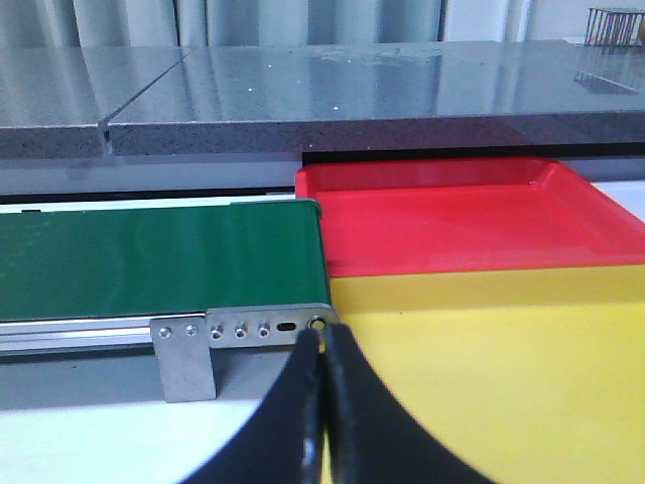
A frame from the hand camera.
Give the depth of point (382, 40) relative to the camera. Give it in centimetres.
122.1 cm.
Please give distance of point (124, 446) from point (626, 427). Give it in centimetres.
30.3 cm.
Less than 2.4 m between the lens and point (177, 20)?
Yes.
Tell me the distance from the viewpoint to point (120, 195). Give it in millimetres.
623 mm.
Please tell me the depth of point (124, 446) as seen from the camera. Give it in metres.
0.301 m.
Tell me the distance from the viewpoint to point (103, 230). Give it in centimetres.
39.7 cm.
